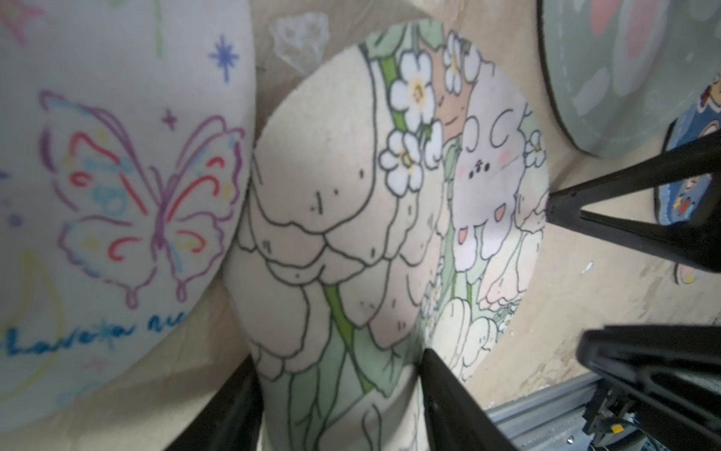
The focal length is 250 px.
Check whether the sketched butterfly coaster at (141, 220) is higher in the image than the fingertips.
yes
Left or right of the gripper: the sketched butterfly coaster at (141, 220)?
left
